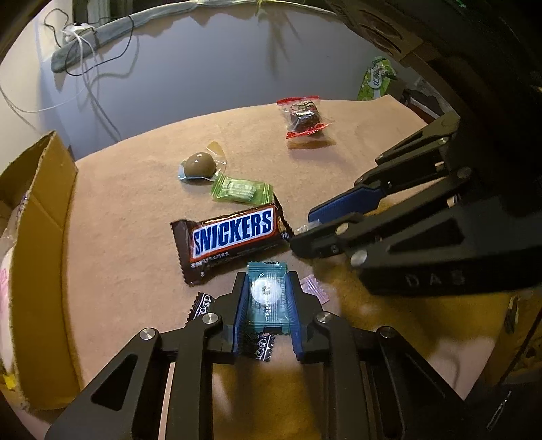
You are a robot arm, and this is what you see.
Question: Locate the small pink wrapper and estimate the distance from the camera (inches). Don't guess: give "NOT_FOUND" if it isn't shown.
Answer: (315, 288), 5.1in

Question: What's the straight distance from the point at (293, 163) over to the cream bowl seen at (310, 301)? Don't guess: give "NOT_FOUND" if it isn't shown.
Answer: NOT_FOUND

